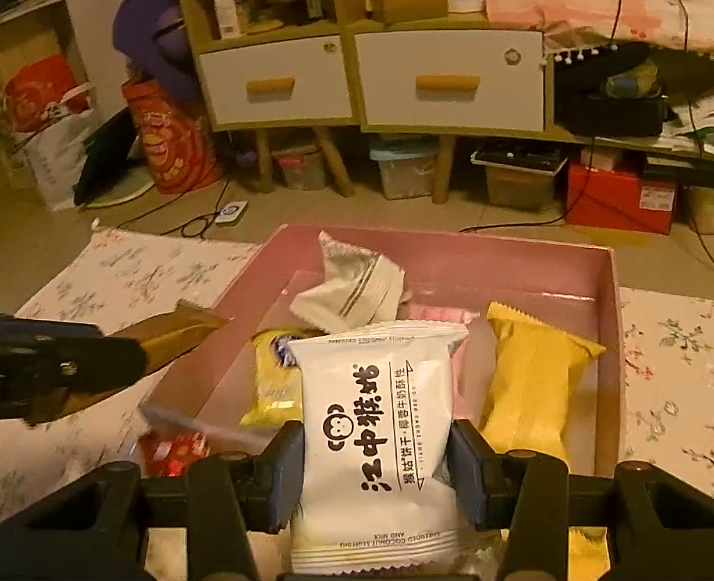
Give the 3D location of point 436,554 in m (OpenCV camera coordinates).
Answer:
(0.020, 0.069, 0.122)

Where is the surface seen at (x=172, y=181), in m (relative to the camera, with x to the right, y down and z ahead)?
(-0.529, -0.315, 1.404)

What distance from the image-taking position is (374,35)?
3.012ft

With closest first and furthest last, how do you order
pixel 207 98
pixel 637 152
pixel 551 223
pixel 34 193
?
pixel 637 152, pixel 551 223, pixel 207 98, pixel 34 193

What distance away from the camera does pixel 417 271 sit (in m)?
0.39

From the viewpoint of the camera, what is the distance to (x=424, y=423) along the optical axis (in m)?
0.14

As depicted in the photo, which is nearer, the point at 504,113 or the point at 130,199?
the point at 504,113

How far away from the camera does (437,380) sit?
14.7cm

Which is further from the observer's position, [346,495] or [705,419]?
[705,419]

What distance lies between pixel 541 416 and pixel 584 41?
2.611ft

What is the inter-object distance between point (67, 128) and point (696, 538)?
5.709ft

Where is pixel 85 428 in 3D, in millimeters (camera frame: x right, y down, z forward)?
(-197, 97, 329)

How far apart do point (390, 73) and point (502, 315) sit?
797mm

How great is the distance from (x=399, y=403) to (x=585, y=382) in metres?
0.20

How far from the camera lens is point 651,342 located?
30.9cm

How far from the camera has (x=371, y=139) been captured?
3.670ft

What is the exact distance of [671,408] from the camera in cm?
26.5

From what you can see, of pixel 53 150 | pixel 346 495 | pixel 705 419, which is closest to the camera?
pixel 346 495

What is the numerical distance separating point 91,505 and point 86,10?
1912mm

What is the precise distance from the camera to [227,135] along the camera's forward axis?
1.33 metres

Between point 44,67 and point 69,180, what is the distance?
0.39m

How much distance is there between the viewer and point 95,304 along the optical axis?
1.488 ft

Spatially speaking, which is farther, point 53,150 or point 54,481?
point 53,150
